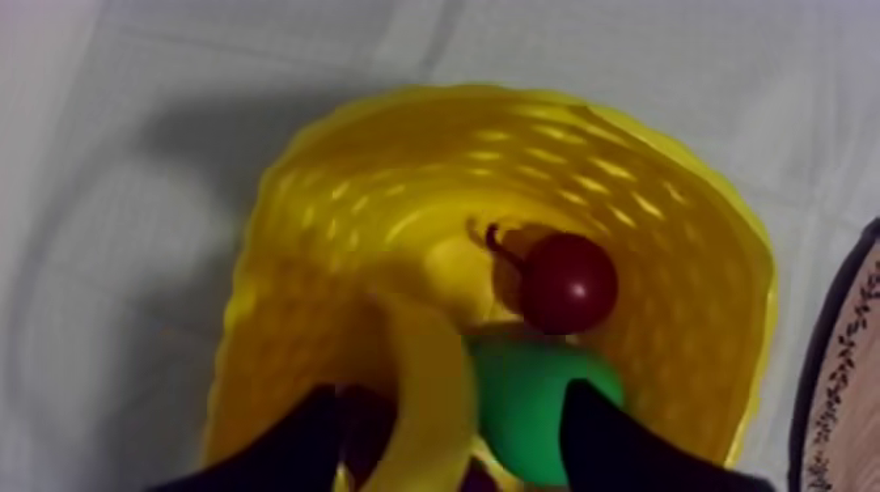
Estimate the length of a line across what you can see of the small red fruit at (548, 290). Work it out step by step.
Actual span ≈ 5.1 cm
Opposite edges: (545, 332), (554, 229)
Apparent span = √((554 − 545)² + (332 − 229)²) = 103 px
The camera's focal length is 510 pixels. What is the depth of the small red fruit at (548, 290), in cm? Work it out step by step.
Distance = focal length × actual span / apparent span = 510 × 5.1 / 103 = 25.3 cm
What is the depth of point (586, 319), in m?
0.24
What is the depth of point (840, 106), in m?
0.28
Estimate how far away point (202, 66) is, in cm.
28.4
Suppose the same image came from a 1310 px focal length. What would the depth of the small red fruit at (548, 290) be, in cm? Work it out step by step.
Distance = focal length × actual span / apparent span = 1310 × 5.1 / 103 = 64.9 cm
